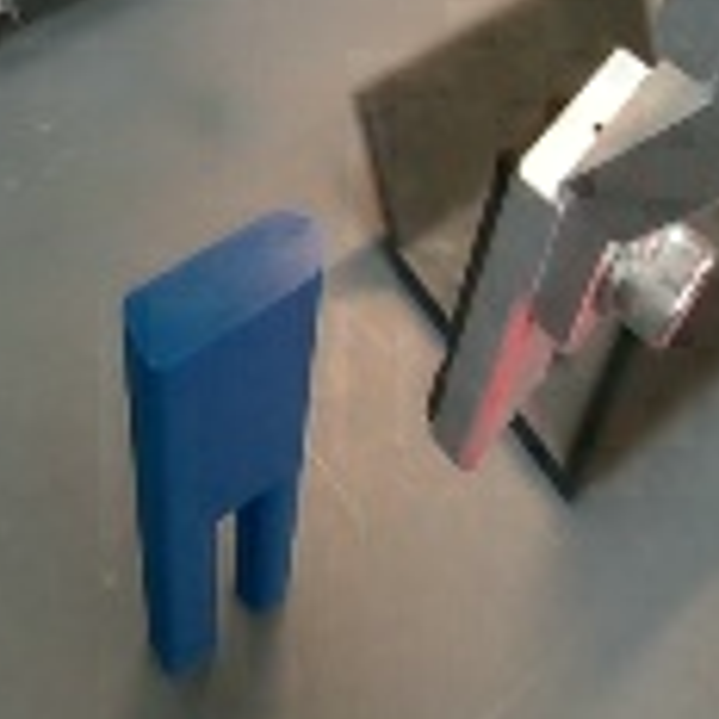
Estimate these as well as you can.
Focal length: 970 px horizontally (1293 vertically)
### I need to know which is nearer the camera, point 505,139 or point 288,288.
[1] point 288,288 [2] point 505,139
1

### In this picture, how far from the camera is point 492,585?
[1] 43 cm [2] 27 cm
2

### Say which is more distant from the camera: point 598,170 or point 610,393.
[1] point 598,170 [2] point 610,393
2

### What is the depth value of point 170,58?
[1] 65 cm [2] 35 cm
2

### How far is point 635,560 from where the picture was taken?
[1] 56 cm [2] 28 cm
2

